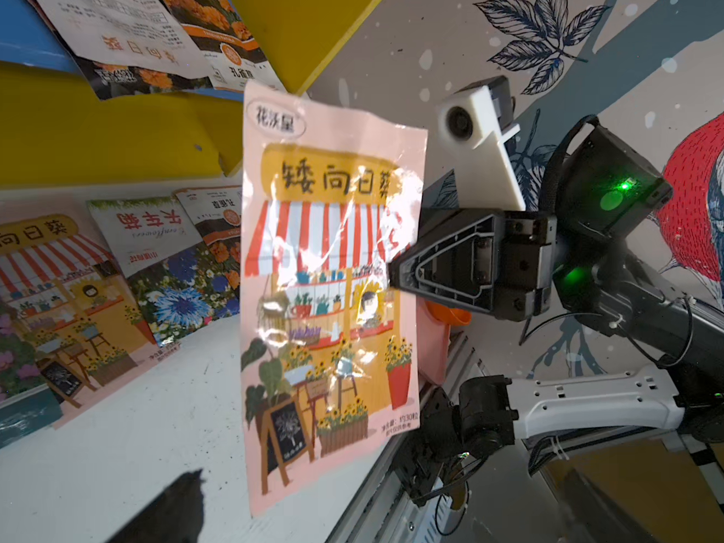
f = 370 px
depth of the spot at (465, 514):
0.56 metres
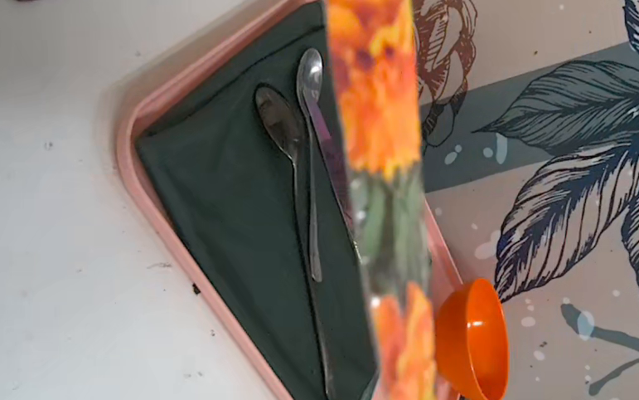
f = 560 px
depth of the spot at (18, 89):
0.27 metres
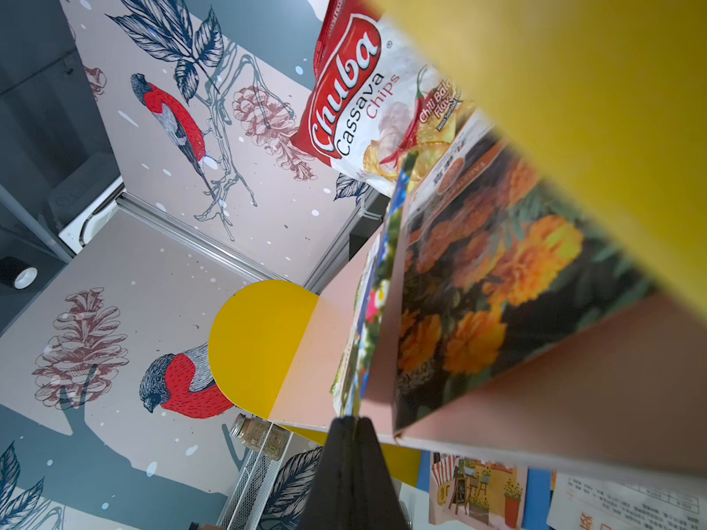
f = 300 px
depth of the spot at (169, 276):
0.76 metres
